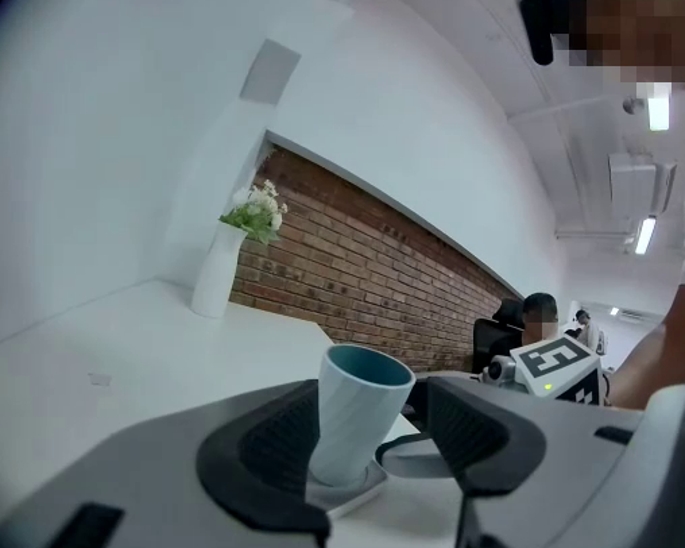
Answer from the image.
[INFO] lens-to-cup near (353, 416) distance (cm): 12.4
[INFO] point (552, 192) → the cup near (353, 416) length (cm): 354.8
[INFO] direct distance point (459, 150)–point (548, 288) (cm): 274.9
